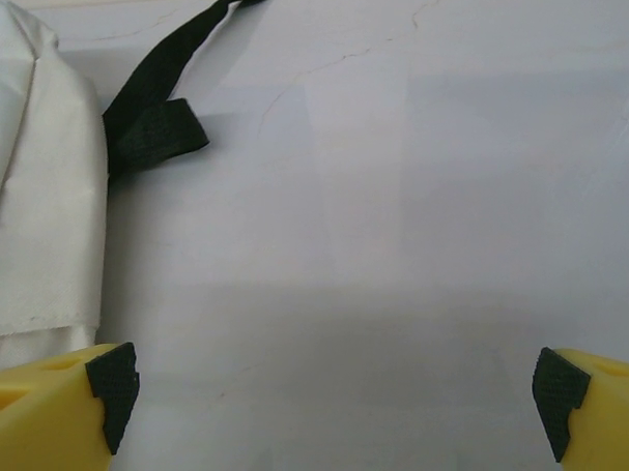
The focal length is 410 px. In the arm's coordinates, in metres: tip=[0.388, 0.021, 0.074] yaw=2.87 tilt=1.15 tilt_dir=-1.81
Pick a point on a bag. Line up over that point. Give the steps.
Bag: at (58, 157)
Going straight down, the gripper lands at: (348, 428)
Offset right in the image ≈ -0.134 m
Offset up in the image ≈ 0.111 m
Image right, in the arm's axes = (cos(yaw), sin(yaw)) = (cos(2.87), sin(2.87)) = (-0.963, 0.268)
Image up, in the arm's axes = (-sin(yaw), cos(yaw)) = (-0.268, -0.963)
Move = offset right · image right + offset up · image up = -0.134 · (-0.963, 0.268) + 0.111 · (-0.268, -0.963) = (0.099, -0.143) m
New position = tip + move = (0.388, 0.021) + (0.099, -0.143) = (0.487, -0.122) m
Distance to move = √(0.099² + (-0.143)²) = 0.174 m
Lined up already (within 0.02 m)? 0.174 ≥ 0.02, so no
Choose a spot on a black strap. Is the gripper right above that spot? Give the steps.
Black strap: at (152, 128)
Going straight down, the gripper lands at: (348, 428)
Offset right in the image ≈ -0.097 m
Offset up in the image ≈ 0.137 m
Image right, in the arm's axes = (cos(yaw), sin(yaw)) = (cos(2.87), sin(2.87)) = (-0.963, 0.268)
Image up, in the arm's axes = (-sin(yaw), cos(yaw)) = (-0.268, -0.963)
Move = offset right · image right + offset up · image up = -0.097 · (-0.963, 0.268) + 0.137 · (-0.268, -0.963) = (0.057, -0.158) m
New position = tip + move = (0.388, 0.021) + (0.057, -0.158) = (0.445, -0.137) m
Distance to move = √(0.057² + (-0.158)²) = 0.168 m
Lined up (within 0.02 m)? 0.168 ≥ 0.02, so no
